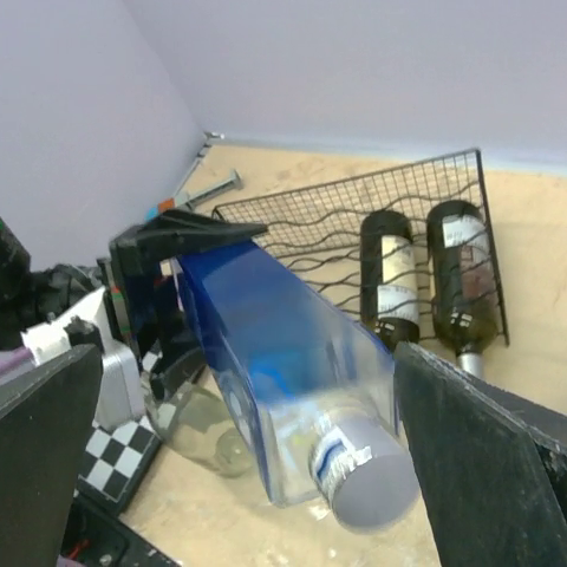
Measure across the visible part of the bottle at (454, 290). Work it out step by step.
Actual size ≈ 7.1 cm
Edges: (432, 292), (494, 287)
Size in the image = √((494 - 432)² + (292 - 287)²) = 62 px
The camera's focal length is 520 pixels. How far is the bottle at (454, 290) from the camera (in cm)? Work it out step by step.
Depth = focal length · actual size / size in the image = 520 · 7.1 / 62 = 59.5 cm
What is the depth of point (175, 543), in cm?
67.7
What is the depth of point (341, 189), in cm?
88.7
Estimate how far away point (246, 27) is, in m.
0.838
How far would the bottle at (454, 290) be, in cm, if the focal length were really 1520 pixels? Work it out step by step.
Depth = focal length · actual size / size in the image = 1520 · 7.1 / 62 = 174.1 cm
